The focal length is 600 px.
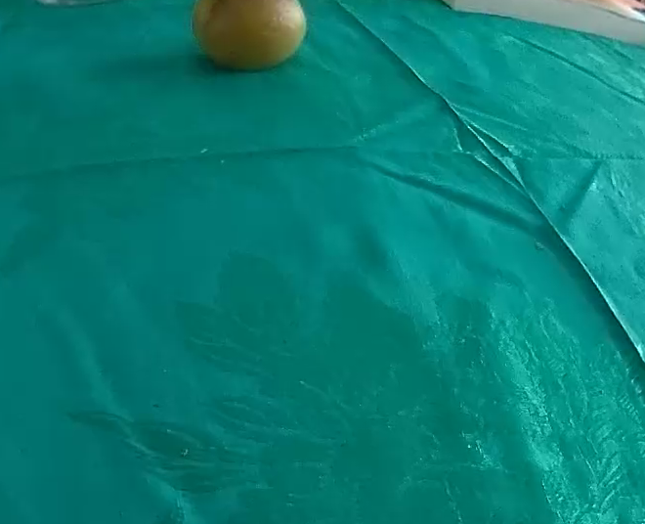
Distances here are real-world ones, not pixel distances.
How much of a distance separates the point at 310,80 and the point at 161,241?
0.133m

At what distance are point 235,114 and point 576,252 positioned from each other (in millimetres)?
141

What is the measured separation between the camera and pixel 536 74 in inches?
13.16

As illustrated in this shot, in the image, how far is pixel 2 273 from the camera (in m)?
0.160

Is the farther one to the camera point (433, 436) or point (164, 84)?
point (164, 84)

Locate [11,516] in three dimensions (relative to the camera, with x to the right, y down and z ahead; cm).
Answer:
(-6.5, 5.2, 10.6)

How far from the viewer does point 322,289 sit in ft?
0.554

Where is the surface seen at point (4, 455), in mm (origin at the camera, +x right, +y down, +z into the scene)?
(-71, 42, 117)

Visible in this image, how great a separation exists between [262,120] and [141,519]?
6.66 inches

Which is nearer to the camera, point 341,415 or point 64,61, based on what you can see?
point 341,415

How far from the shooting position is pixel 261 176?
208 millimetres

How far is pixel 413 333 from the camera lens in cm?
16.1

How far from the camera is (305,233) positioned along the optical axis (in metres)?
0.187

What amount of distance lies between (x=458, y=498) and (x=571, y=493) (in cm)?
3.1

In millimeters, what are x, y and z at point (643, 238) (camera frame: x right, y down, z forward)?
(129, -16, 220)

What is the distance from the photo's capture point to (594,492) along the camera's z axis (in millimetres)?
131

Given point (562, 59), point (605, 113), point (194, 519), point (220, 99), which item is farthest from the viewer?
point (562, 59)

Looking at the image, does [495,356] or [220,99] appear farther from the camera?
[220,99]

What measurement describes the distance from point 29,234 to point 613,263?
0.198 meters

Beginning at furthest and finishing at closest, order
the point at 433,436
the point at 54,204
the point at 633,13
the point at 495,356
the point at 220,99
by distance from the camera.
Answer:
the point at 633,13 > the point at 220,99 > the point at 54,204 > the point at 495,356 > the point at 433,436

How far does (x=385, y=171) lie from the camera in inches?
8.69

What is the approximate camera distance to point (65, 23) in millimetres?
324

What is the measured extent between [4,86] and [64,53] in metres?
0.044
